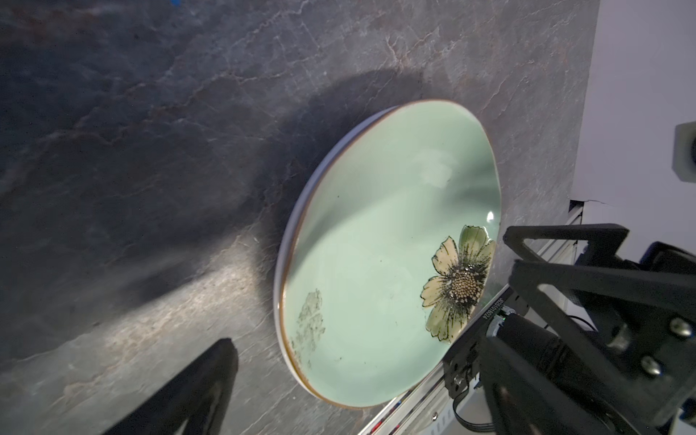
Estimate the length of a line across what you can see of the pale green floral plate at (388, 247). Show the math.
True span ≈ 17.5 cm
Edge pixels: (341, 405), (431, 100)
Span in the image = sqrt((431 - 341)^2 + (405 - 100)^2) = 318 px
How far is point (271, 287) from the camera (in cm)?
14.4
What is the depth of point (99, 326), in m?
0.10
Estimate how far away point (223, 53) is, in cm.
10.8
